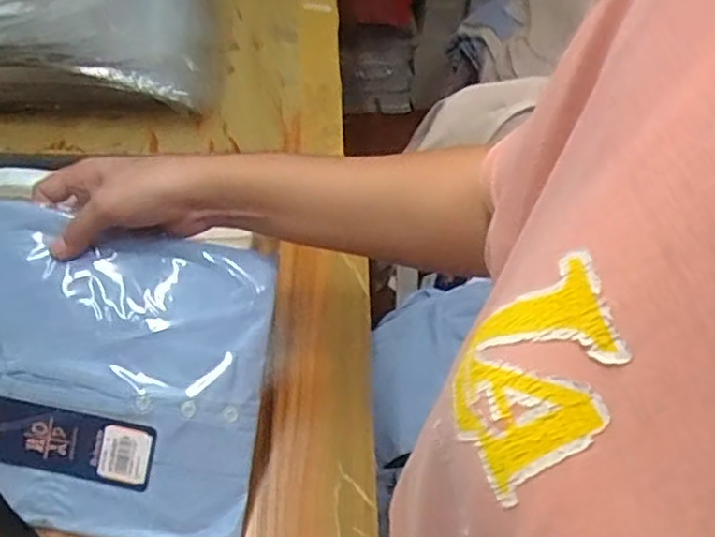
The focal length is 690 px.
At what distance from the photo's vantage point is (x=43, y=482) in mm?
438

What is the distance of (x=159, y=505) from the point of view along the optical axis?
442 mm

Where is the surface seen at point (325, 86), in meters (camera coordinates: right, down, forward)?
(-0.037, -0.201, 0.779)

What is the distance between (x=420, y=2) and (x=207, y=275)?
178.3 centimetres

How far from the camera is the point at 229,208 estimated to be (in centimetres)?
44.1

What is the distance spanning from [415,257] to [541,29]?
145.5cm

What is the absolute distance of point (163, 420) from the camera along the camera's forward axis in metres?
0.443

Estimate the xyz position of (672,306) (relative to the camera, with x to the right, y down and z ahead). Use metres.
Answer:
(0.080, 0.010, 0.182)

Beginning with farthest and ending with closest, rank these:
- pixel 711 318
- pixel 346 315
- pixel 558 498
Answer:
pixel 346 315, pixel 558 498, pixel 711 318

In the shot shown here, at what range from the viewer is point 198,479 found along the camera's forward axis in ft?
1.464

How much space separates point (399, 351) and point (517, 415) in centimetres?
83.8

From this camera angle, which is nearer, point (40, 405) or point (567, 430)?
point (567, 430)

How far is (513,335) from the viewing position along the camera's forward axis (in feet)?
0.723

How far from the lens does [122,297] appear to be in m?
0.446

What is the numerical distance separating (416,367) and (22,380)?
664 mm

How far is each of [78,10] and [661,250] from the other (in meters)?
0.560

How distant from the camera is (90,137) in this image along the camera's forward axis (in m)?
0.666

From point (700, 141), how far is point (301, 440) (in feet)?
1.248

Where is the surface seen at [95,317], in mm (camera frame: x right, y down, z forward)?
(-172, 32, 442)

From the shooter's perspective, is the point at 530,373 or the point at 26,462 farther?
the point at 26,462

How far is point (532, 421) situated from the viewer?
203mm

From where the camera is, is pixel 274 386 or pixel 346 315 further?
pixel 346 315

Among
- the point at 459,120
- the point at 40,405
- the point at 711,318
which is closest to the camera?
the point at 711,318
